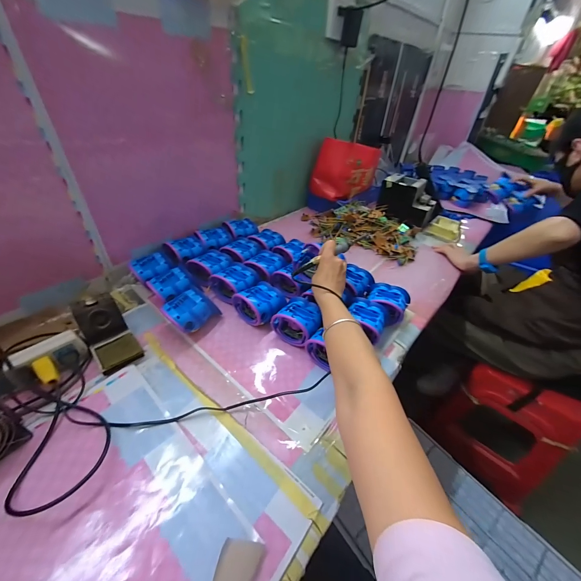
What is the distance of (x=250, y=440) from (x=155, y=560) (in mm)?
157

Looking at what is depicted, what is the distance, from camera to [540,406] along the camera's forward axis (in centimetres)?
77.6

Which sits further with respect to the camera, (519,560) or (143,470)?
(519,560)

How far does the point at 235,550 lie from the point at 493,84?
6.740ft

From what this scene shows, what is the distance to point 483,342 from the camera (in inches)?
31.88

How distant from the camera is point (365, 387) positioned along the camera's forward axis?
0.295 m

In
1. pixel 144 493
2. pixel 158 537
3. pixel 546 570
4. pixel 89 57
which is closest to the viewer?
pixel 158 537

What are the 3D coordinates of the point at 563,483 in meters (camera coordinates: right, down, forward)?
(1.053, 0.744, 1.065)

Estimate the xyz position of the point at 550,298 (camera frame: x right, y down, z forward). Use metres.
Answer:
(0.713, 0.021, 0.756)

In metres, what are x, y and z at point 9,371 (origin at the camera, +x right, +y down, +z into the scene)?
(-0.433, 0.124, 0.425)

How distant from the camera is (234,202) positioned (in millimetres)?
829

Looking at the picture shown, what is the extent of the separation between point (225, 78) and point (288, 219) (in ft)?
1.469

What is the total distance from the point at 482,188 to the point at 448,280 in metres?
0.755

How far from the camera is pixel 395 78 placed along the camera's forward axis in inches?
47.35

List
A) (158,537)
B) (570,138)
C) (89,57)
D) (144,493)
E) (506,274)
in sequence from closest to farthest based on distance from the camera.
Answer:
(158,537) < (144,493) < (89,57) < (570,138) < (506,274)

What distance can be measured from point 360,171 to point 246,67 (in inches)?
19.12

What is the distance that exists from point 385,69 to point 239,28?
787 mm

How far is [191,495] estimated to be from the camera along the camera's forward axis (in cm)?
35.9

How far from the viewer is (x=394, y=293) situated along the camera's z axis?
1.997ft

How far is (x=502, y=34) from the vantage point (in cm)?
133.2

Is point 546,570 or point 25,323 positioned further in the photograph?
point 546,570

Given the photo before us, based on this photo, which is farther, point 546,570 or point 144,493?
point 546,570

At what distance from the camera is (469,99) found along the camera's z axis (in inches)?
59.03
